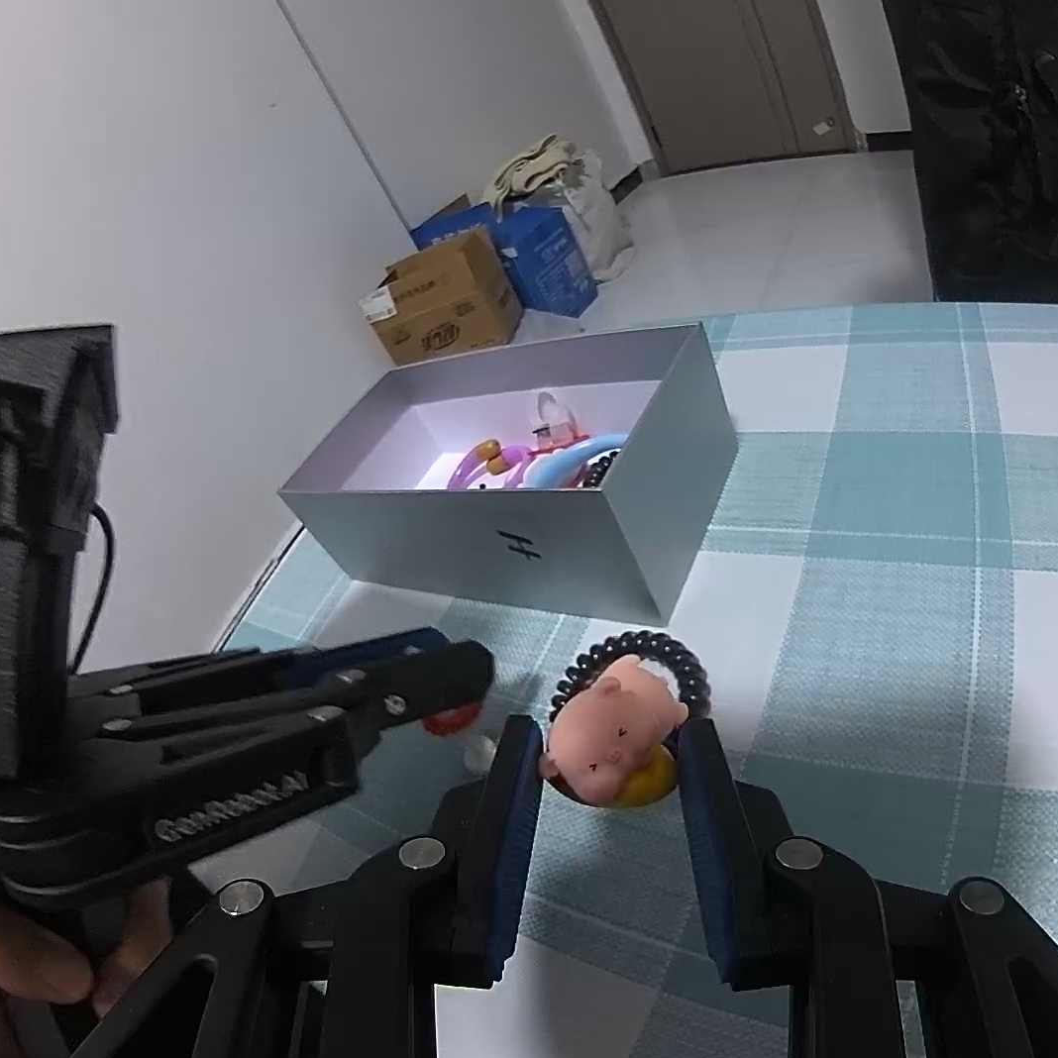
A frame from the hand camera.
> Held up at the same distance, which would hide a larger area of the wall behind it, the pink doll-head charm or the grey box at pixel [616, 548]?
the grey box
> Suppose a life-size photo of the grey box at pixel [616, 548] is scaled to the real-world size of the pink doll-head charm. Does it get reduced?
yes
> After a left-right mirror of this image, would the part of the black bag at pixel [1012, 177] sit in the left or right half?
left
